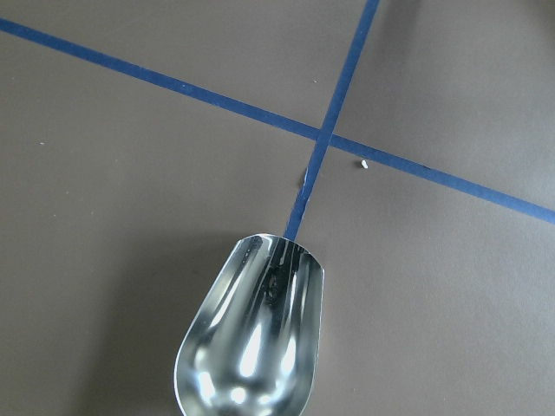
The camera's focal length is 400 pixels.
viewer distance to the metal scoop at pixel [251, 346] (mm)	298
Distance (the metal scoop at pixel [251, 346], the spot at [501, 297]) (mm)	207
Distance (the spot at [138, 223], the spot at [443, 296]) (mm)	255
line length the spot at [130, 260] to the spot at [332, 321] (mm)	170
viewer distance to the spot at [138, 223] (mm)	324
